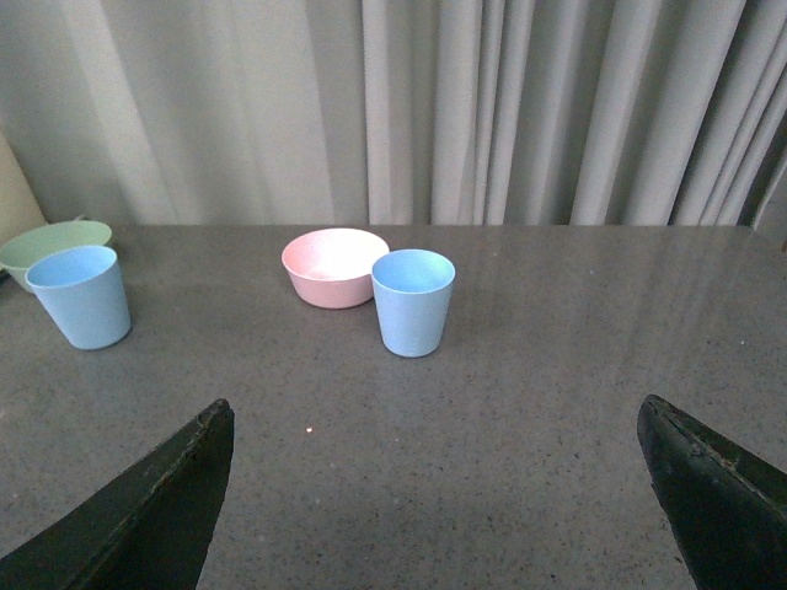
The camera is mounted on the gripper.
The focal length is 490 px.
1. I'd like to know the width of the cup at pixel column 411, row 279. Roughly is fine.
approximately 6 centimetres
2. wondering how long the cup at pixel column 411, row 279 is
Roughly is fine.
approximately 10 centimetres
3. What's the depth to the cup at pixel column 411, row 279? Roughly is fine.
approximately 48 centimetres
